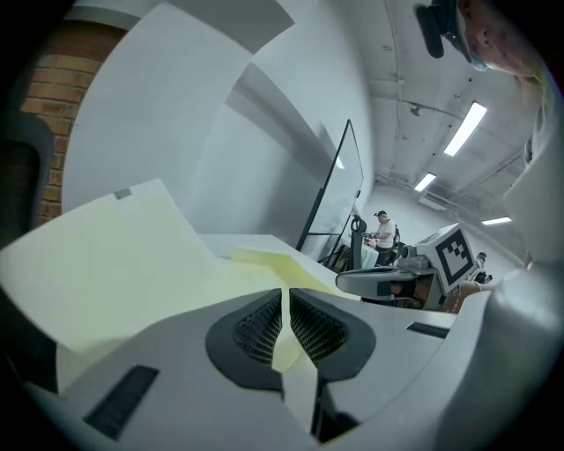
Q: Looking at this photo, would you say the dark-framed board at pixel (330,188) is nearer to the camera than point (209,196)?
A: no
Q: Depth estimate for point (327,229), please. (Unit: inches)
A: 47.6
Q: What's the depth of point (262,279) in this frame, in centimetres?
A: 35.5
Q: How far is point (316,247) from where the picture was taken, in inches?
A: 84.1
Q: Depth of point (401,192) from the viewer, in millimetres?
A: 3570
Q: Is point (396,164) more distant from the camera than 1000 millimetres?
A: yes
